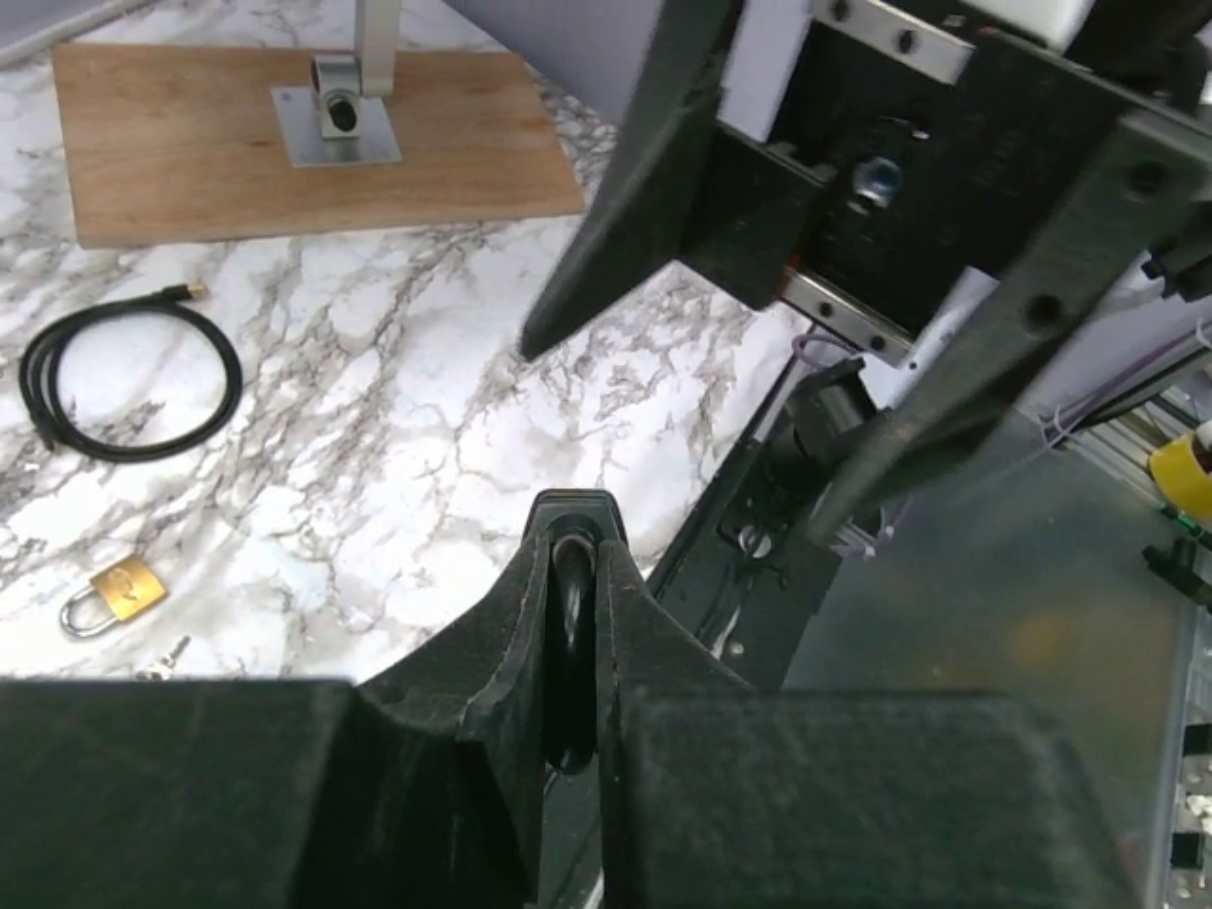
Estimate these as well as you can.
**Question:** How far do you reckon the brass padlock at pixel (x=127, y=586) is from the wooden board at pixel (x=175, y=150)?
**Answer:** 15 inches

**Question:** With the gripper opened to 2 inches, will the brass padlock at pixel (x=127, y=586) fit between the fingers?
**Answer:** yes

